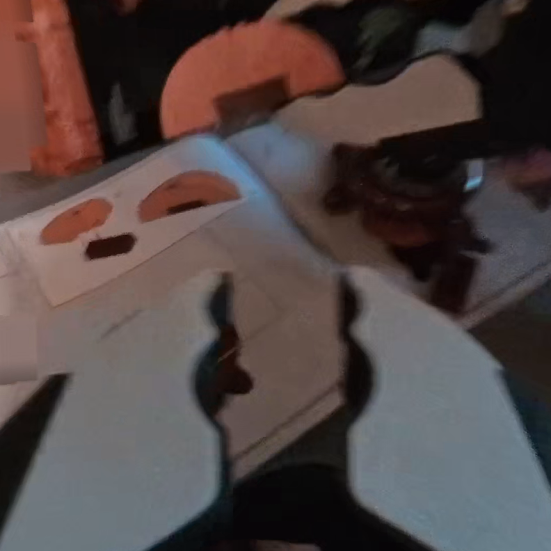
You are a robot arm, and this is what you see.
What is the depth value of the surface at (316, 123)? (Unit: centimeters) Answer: 24.3
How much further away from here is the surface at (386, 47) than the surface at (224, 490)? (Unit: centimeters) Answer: 28.9
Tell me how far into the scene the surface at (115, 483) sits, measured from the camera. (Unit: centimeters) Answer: 7.4
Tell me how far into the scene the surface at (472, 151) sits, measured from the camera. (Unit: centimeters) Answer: 21.4
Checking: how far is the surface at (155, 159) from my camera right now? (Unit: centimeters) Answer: 31.2
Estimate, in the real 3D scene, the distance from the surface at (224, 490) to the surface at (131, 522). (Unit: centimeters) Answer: 1.2
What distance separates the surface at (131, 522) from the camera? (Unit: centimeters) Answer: 6.8
